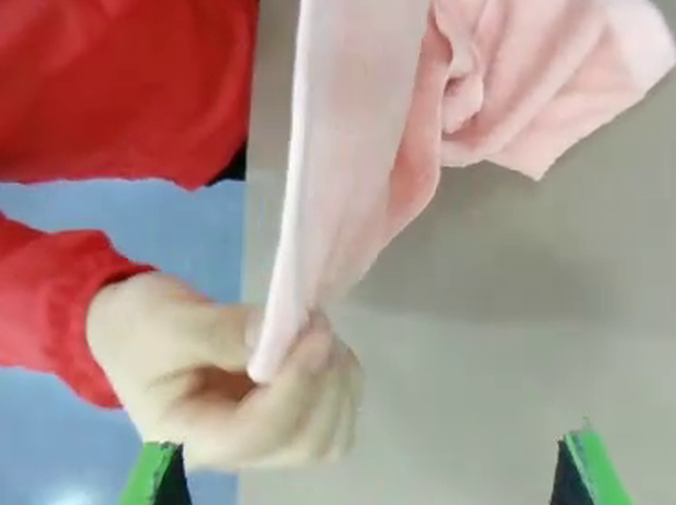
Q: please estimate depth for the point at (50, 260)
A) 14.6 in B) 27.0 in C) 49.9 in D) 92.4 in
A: A
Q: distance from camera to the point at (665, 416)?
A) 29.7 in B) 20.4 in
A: B
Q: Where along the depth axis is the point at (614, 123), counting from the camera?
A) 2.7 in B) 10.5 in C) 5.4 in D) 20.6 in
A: D
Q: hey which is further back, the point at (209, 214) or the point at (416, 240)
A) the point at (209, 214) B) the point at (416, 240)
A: A
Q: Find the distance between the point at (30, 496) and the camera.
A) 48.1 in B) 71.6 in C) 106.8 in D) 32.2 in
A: C
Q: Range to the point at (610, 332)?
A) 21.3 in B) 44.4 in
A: A
